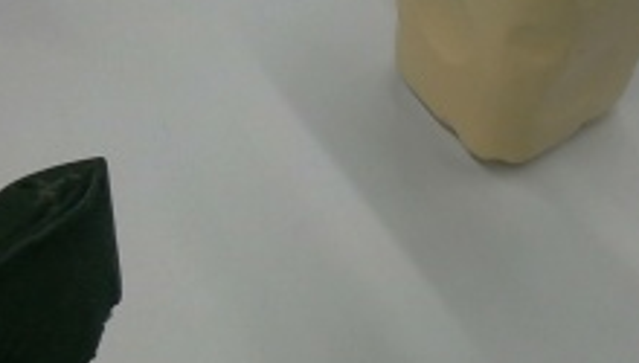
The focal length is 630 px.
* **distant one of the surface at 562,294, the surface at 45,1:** surface at 45,1
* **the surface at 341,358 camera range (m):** 0.220
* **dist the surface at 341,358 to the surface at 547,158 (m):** 0.118
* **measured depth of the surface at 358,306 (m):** 0.230
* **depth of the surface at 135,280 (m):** 0.241
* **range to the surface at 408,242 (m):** 0.242
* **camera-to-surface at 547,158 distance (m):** 0.257
